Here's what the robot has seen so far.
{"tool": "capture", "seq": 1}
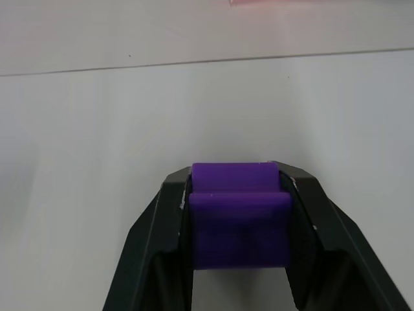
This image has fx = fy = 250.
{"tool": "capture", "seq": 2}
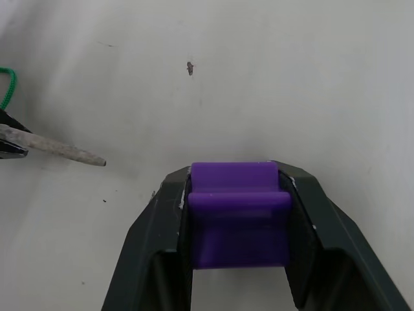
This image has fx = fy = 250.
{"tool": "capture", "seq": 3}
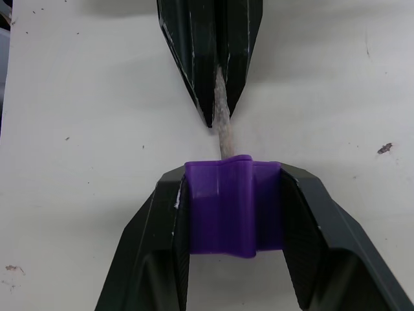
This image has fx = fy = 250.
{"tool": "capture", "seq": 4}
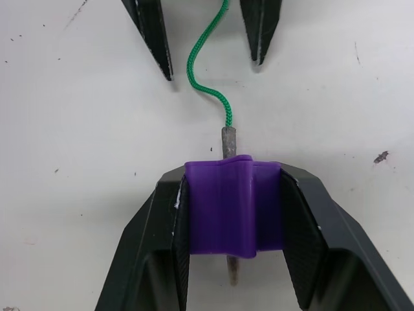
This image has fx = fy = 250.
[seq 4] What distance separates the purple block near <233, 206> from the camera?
It's about 3.0 in away.
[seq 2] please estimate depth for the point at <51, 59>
5.2 in or so.
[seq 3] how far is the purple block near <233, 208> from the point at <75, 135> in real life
That's roughly 3.0 in.
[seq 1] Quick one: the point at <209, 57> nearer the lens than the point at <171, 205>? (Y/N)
N
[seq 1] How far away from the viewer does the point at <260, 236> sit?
The point at <260, 236> sits about 2.8 in away.
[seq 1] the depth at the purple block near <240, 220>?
Somewhere near 2.7 in.
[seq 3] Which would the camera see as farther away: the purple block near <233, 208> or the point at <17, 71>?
It would be the point at <17, 71>.
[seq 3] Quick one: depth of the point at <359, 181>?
The point at <359, 181> sits about 4.0 in away.
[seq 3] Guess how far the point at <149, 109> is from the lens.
Roughly 4.3 in.
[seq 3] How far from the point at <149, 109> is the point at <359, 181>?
They're about 3.6 in apart.
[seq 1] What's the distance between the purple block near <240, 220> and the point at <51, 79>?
About 4.7 in apart.
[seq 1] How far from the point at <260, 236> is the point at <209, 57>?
That's roughly 3.7 in.
